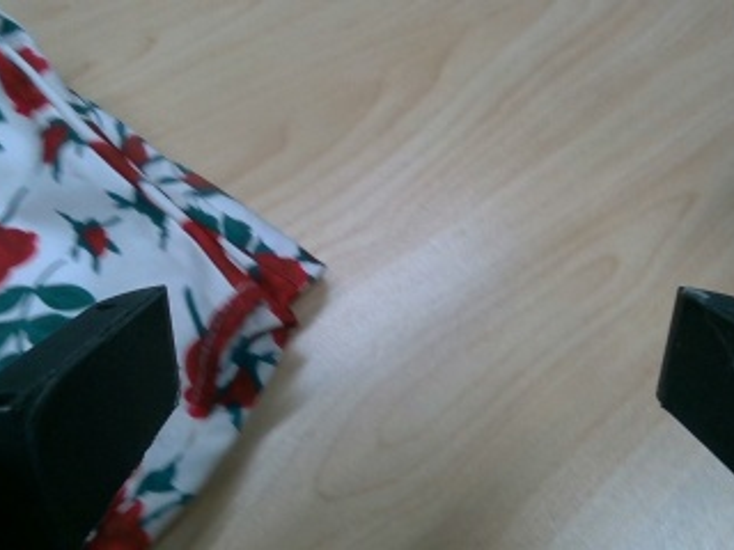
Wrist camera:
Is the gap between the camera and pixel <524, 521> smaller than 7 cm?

no

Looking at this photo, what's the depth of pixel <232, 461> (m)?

0.14 m

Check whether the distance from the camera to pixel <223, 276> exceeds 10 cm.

yes

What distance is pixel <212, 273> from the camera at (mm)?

130 mm

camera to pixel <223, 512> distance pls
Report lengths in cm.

13 cm

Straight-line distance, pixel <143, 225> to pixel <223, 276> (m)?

0.03 m

